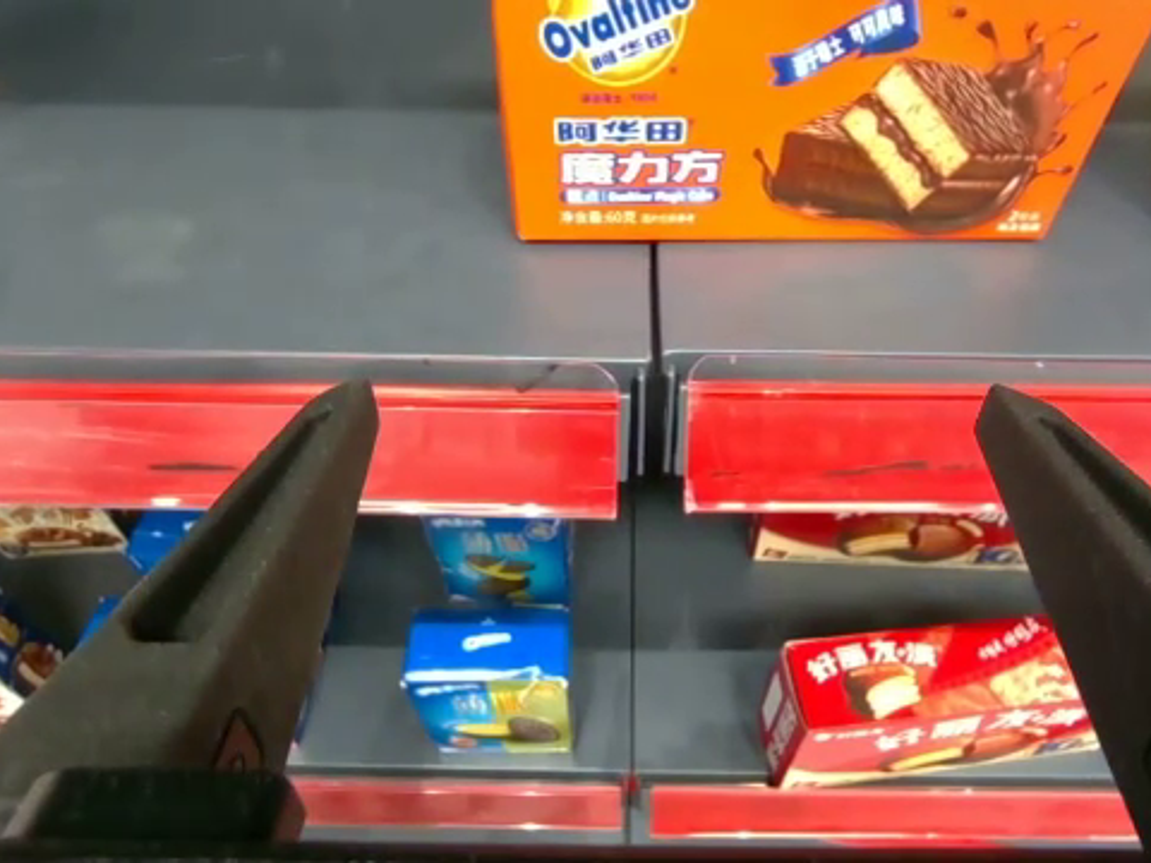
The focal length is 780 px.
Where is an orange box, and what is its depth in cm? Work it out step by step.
Location: (718, 118)
Endpoints: (504, 119), (1101, 119)
Apparent span = 1101 - 504 = 597 px
True span ≈ 17.9 cm
Distance from the camera = focal length * true span / apparent span = 780 * 17.9 / 597 = 23.4 cm
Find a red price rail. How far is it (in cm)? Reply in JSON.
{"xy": [495, 451], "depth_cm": 24.1}
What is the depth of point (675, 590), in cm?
63.8
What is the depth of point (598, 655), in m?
0.607
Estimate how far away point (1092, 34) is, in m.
0.215
